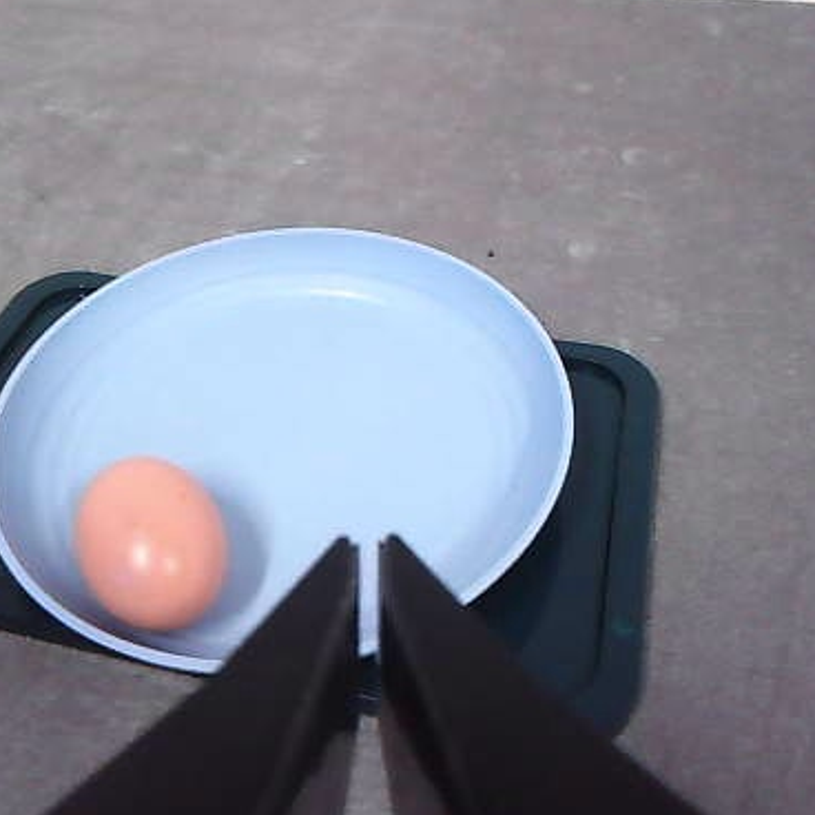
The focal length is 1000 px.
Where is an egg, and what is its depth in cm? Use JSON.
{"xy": [151, 539], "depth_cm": 28.9}
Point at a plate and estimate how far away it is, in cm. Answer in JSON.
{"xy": [353, 384], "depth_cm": 37.9}
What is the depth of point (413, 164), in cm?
51.1
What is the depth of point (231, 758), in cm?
7.4
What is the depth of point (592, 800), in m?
0.069
